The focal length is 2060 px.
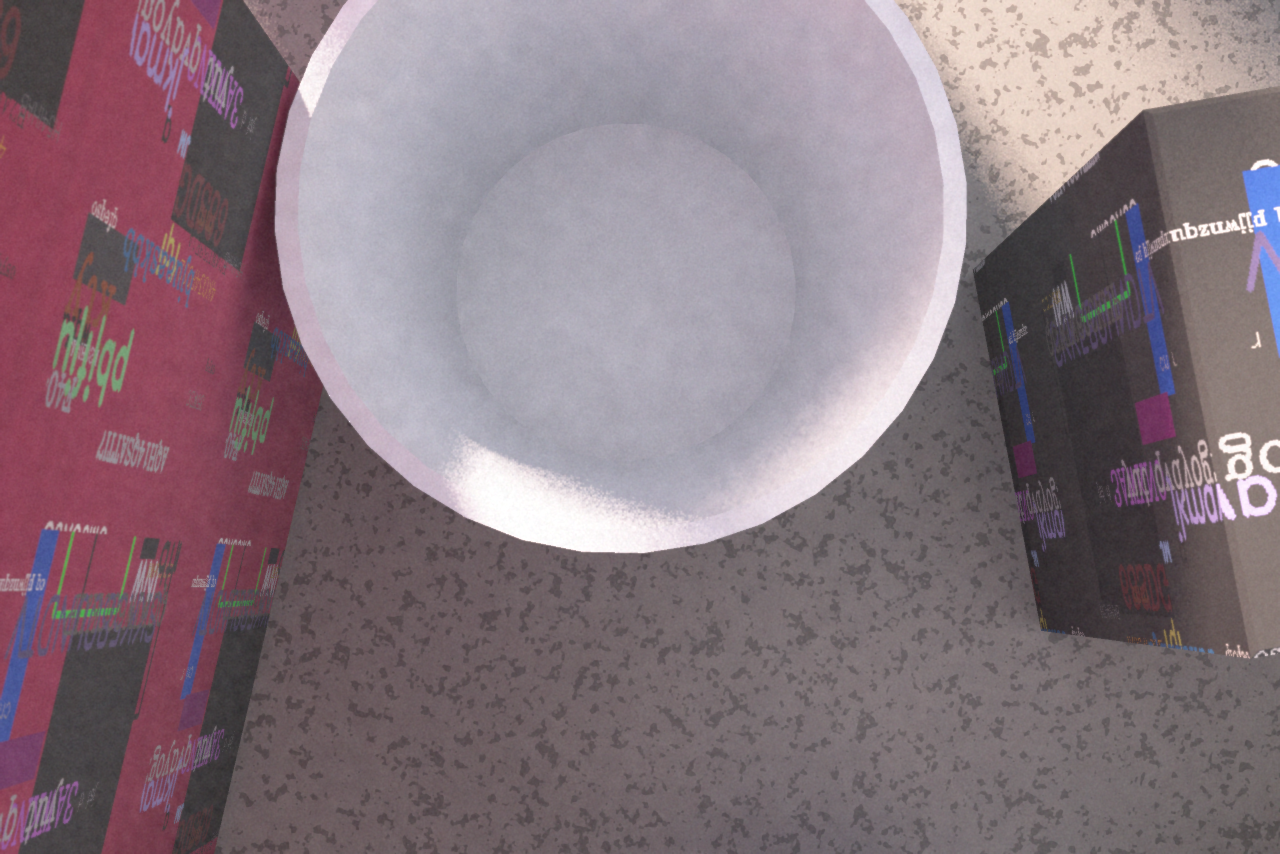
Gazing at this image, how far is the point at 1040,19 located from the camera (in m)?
0.356

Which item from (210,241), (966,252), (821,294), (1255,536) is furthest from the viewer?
(966,252)

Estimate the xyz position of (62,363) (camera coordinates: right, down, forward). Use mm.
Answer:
(-57, -6, 202)

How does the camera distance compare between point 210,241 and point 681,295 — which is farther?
point 681,295

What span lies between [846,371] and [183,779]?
11.5 cm

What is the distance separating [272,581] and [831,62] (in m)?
0.128

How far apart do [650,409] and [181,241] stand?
0.124 metres

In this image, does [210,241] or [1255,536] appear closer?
[1255,536]

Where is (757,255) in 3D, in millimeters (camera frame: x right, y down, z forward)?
(20, -29, 349)

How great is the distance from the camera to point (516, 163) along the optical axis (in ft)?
1.147

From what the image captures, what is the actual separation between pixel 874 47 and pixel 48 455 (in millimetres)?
129

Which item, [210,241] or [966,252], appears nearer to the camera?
[210,241]

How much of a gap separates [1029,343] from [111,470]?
0.148 meters

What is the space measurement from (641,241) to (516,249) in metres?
0.021

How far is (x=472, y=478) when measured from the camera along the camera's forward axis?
27.7cm

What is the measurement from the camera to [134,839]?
0.281 meters

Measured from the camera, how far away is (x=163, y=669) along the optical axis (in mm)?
276

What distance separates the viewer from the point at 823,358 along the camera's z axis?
1.038ft

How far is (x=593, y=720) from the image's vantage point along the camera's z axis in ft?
1.138

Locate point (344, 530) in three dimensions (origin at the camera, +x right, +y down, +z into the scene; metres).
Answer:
(-0.050, 0.018, 0.349)

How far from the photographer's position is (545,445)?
1.117ft

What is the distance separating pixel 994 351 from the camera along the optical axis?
345mm

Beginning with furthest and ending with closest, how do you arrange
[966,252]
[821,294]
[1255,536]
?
[966,252] > [821,294] > [1255,536]
